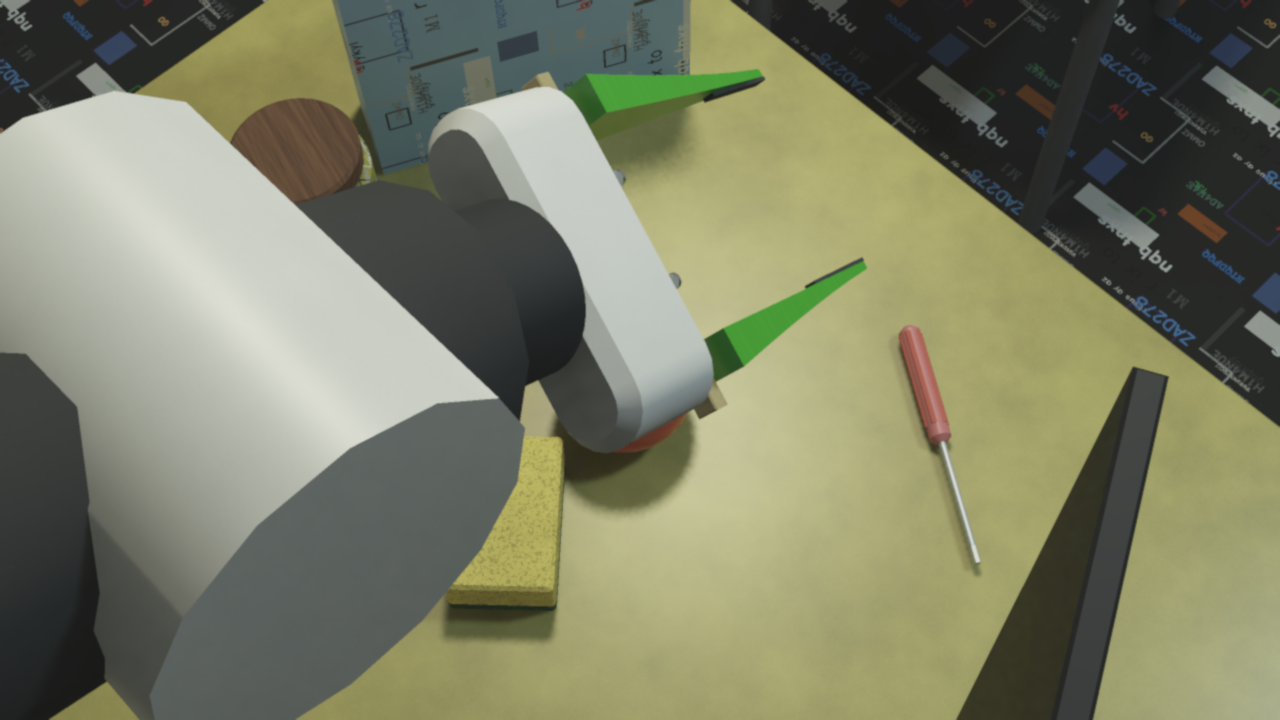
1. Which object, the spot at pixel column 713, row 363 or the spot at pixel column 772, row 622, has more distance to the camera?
the spot at pixel column 772, row 622
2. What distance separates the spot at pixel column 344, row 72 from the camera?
105.8 cm
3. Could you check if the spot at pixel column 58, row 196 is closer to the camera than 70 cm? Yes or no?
yes
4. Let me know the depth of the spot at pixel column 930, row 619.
88.2 cm
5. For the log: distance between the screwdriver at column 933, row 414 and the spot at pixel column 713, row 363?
44.7 cm
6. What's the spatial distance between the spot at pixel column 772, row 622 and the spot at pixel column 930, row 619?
8.2 cm
